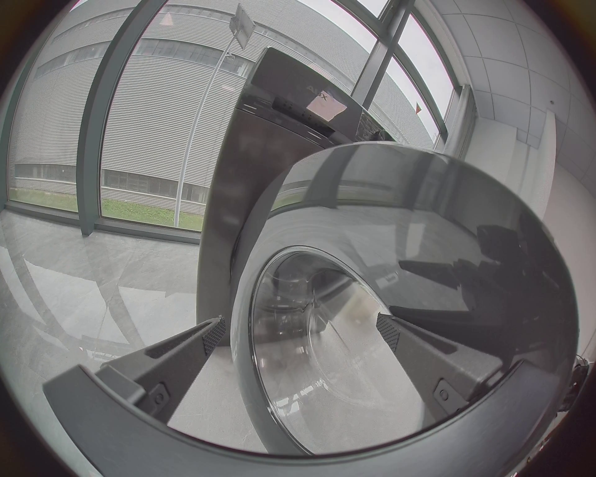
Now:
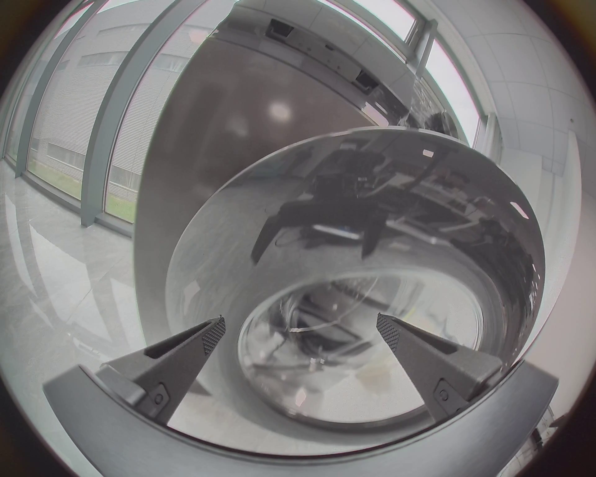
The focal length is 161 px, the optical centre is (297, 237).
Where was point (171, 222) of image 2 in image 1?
[229, 219]
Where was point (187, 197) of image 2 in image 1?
[238, 205]
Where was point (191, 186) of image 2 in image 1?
[240, 199]
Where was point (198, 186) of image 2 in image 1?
[244, 199]
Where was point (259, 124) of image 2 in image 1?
[274, 165]
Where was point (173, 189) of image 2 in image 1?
[230, 202]
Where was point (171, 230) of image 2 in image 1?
[229, 223]
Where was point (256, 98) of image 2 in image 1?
[271, 151]
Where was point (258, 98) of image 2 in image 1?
[272, 151]
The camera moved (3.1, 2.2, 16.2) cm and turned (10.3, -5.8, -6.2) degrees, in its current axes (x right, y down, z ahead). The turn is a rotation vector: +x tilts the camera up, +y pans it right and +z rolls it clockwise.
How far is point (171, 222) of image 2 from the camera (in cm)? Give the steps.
In image 1: (229, 219)
Lens distortion: too large to triangulate
Depth ≈ 13.5 cm
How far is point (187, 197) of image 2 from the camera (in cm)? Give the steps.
In image 1: (238, 205)
Lens distortion: too large to triangulate
Depth ≈ 13.2 cm
